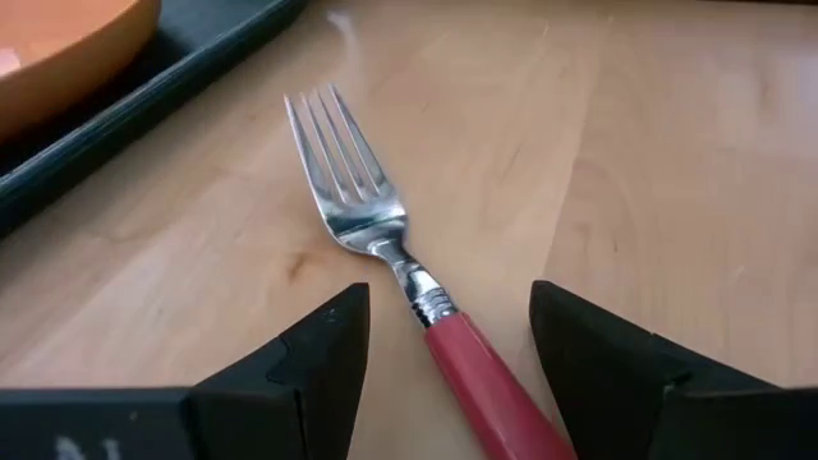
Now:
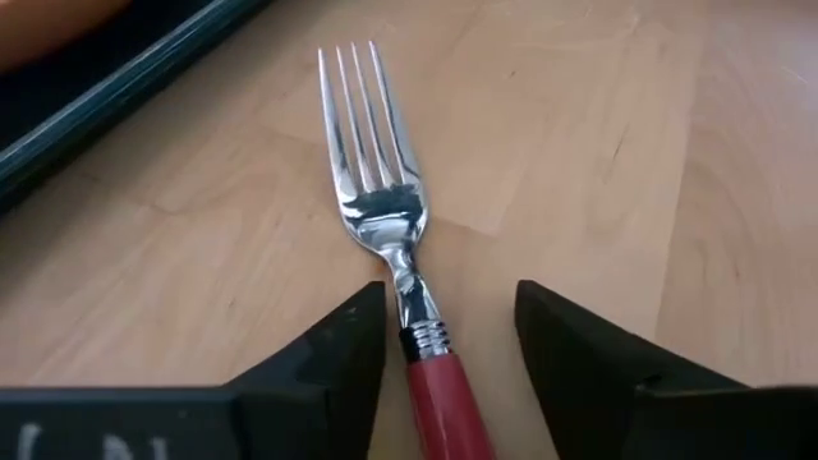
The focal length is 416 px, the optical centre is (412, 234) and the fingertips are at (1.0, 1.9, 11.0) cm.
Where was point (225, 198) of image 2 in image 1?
[168, 225]
